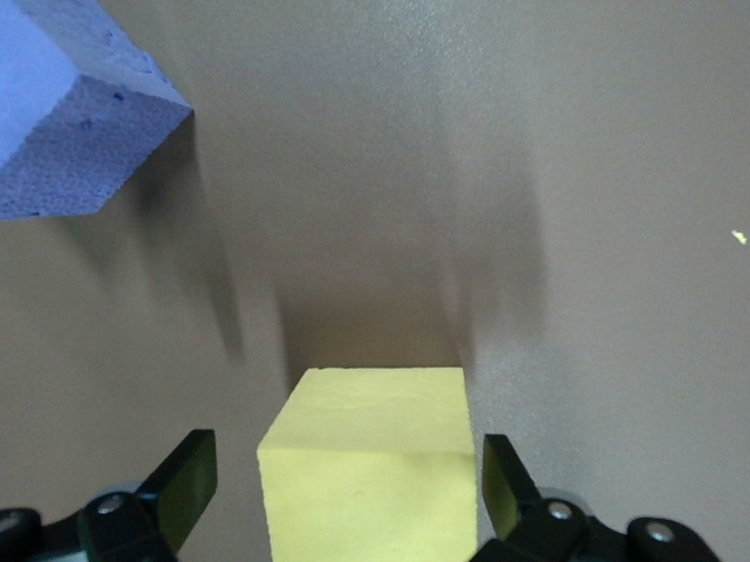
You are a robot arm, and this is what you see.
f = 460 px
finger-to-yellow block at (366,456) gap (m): 0.040
